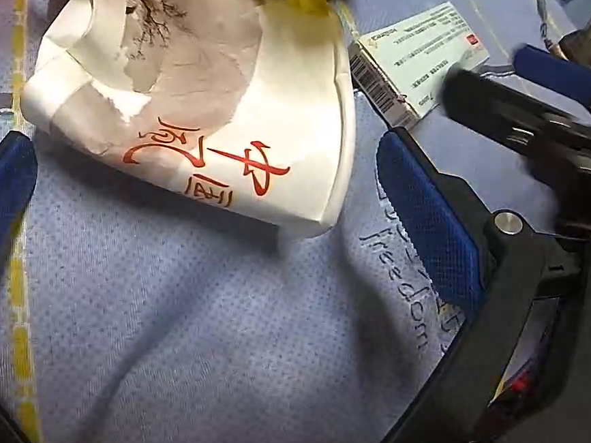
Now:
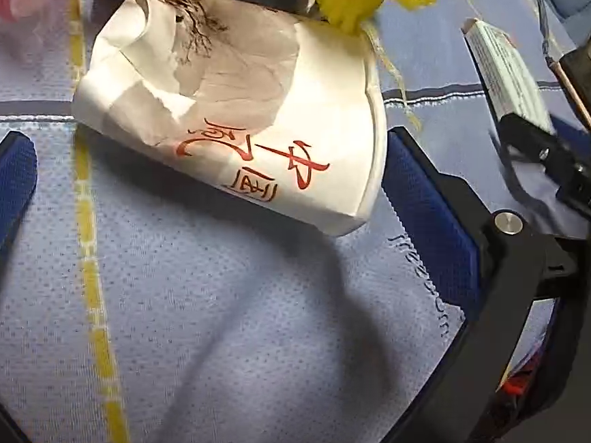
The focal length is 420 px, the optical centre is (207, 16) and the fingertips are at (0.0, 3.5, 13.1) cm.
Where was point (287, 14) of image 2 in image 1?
out of view
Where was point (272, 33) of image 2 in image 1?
[233, 18]
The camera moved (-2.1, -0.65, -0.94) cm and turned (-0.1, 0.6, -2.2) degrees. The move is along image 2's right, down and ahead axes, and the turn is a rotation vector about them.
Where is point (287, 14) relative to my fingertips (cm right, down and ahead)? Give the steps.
In image 1: out of view, so can't triangulate
Depth by eye ≈ 13.7 cm
Right of the camera = (x - centre x) * depth / focal length = (287 - 207) * 13.7 / 420 = 2.6 cm
Down from the camera = (y - centre y) * depth / focal length = (14 - 16) * 13.7 / 420 = -0.1 cm
From the fingertips = (right, down, depth) - fingertips = (2.6, -0.1, 13.7) - (0.0, 3.5, 13.1) = (2.6, -3.6, 0.6) cm
Between the fingers? no
